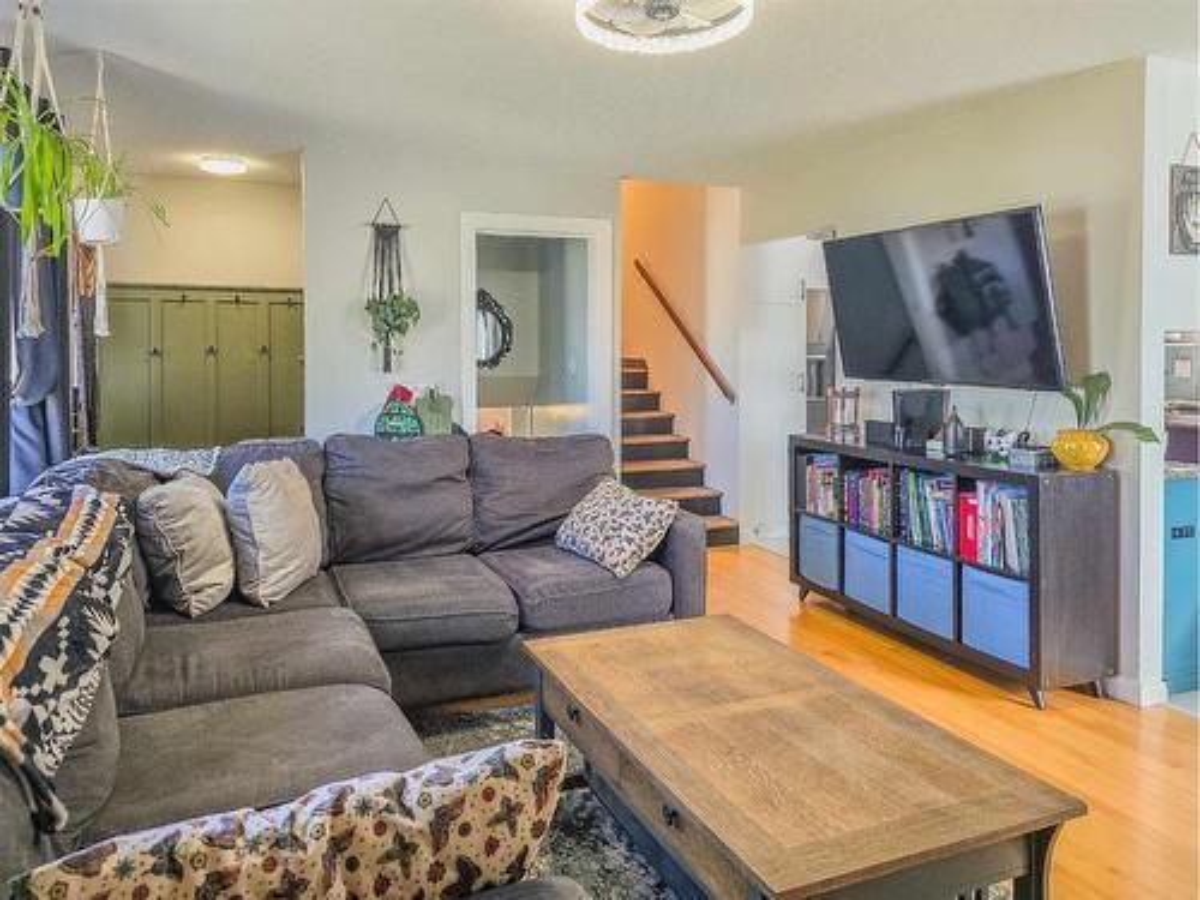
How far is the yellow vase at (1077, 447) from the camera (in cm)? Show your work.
Endpoints: (1050, 450), (1113, 450)
Actual size ~ 23.4 cm
Apparent size = 1113 - 1050 = 63 px
Focal length ~ 900 px
Depth = focal length * actual size / apparent size = 900 * 23.4 / 63 = 334.3 cm
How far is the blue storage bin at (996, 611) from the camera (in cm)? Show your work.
Endpoints: (963, 565), (1028, 668)
Actual size ~ 46.6 cm
Apparent size = sqrt((1028 - 963)**2 + (668 - 565)**2) = 122 px
Depth = focal length * actual size / apparent size = 900 * 46.6 / 122 = 343.8 cm
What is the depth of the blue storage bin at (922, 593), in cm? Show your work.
Endpoints: (897, 546), (952, 639)
Actual size ~ 45.9 cm
Apparent size = sqrt((952 - 897)**2 + (639 - 546)**2) = 108 px
Depth = focal length * actual size / apparent size = 900 * 45.9 / 108 = 382.5 cm
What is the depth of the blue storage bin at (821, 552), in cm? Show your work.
Endpoints: (818, 518), (818, 586)
Actual size ~ 34.3 cm
Apparent size = 586 - 518 = 68 px
Depth = focal length * actual size / apparent size = 900 * 34.3 / 68 = 454.0 cm
